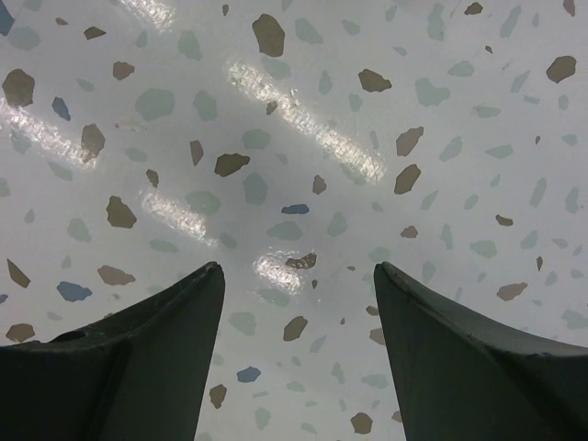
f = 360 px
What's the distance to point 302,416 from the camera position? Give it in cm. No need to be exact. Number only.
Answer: 26
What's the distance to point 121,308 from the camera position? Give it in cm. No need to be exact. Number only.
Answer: 22
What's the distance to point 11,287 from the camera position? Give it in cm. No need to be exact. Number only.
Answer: 21
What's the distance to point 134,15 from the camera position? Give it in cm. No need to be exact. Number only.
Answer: 18
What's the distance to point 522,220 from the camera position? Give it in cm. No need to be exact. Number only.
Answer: 24
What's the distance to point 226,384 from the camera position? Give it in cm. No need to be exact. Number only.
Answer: 24
